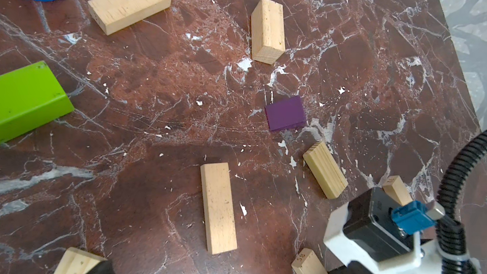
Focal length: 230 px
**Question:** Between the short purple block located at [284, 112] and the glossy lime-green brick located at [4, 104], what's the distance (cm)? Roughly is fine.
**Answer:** 24 cm

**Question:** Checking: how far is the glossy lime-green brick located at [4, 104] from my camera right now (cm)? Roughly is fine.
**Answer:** 15 cm

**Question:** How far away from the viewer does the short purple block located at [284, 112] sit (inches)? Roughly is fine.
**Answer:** 10 in

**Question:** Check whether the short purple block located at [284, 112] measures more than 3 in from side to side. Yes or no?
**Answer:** no

